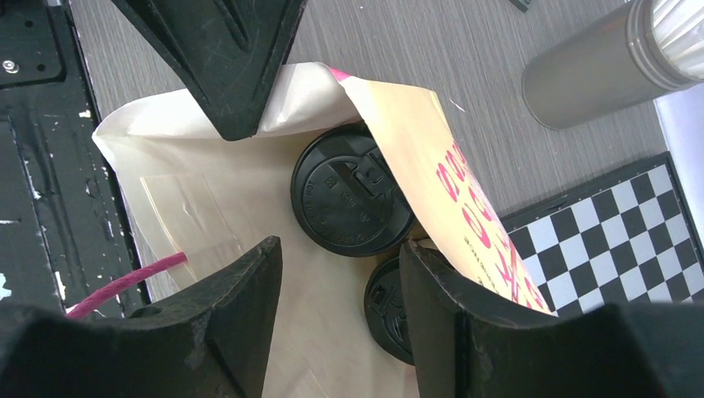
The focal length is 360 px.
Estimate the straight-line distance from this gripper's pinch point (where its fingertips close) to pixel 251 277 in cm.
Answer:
5.4

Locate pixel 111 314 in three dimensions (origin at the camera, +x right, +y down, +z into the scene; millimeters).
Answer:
(-211, 100, 318)

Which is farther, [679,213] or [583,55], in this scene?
[679,213]

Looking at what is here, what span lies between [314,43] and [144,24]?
31.9cm

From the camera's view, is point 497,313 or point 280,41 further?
point 280,41

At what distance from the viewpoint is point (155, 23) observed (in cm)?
10.1

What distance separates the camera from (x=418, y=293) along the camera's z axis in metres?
0.112

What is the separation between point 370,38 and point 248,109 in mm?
333

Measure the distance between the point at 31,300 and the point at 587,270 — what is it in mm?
580

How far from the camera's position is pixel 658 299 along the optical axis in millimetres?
466

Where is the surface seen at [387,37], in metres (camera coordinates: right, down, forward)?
(0.046, -0.193, 0.416)

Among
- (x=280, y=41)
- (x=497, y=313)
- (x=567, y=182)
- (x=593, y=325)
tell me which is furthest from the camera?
(x=567, y=182)

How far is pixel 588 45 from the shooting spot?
374 millimetres

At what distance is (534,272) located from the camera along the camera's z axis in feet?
1.375

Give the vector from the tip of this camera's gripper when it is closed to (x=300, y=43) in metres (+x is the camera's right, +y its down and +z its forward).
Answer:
(-0.048, -0.191, 0.237)

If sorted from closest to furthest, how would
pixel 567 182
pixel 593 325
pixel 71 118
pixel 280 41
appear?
pixel 593 325, pixel 280 41, pixel 71 118, pixel 567 182

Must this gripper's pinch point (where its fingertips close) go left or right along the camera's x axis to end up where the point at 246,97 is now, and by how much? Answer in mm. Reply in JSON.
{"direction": "left", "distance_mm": 30}

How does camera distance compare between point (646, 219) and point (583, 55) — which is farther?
point (646, 219)

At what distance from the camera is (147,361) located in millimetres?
51

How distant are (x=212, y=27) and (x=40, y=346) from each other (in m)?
0.095

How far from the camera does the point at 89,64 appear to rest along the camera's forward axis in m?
0.331

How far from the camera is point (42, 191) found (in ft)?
1.020

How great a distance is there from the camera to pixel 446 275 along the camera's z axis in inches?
4.00

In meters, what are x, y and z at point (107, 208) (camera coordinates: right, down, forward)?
(-0.219, 0.005, 0.325)

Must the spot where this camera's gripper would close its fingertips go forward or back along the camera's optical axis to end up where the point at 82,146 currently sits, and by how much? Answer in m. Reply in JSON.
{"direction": "forward", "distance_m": 0.174}

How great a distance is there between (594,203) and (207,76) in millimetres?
494

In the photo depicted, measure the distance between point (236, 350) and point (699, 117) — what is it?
69.1 cm
